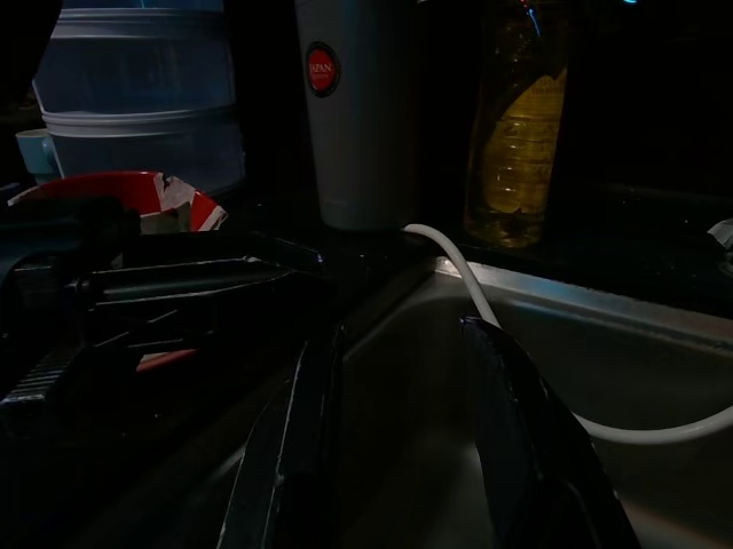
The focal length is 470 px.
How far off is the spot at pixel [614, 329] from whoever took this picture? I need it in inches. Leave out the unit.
15
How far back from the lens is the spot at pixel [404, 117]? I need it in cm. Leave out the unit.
42
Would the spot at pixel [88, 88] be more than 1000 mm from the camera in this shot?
No.
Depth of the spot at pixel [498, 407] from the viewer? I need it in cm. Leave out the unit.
8
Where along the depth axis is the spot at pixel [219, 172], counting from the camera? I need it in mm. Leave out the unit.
585
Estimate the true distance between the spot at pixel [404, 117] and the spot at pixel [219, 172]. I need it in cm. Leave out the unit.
27
